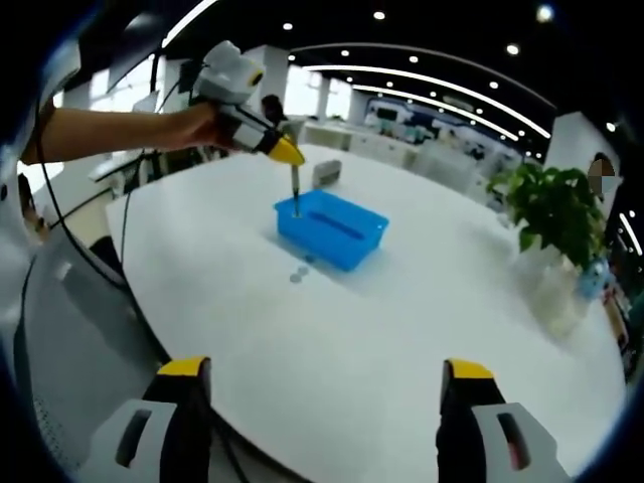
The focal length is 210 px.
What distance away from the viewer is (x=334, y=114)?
466.9cm

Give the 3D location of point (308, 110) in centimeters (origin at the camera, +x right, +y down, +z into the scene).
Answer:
(-38.8, -351.4, 428.8)

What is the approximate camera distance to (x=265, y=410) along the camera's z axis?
149 mm

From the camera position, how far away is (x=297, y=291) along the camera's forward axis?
272 mm

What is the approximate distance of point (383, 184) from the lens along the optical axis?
0.70 m

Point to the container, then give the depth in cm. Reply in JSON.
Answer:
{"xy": [352, 251], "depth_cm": 29.3}

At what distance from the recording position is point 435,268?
1.157 ft

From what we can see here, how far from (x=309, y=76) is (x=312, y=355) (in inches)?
219.72

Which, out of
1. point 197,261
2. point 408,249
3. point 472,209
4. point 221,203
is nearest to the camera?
point 197,261

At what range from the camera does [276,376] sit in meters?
0.18

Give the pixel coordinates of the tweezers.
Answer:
(295, 192)

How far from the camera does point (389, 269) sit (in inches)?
13.15

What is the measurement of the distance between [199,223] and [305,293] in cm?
26.7

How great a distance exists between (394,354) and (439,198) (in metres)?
0.68

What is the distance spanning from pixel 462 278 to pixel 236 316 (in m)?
0.38

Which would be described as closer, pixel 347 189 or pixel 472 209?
pixel 347 189

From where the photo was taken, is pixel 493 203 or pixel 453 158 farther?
pixel 493 203

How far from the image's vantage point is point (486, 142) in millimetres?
3388

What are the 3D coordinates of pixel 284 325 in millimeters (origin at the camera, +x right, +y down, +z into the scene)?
(-45, 79, 228)
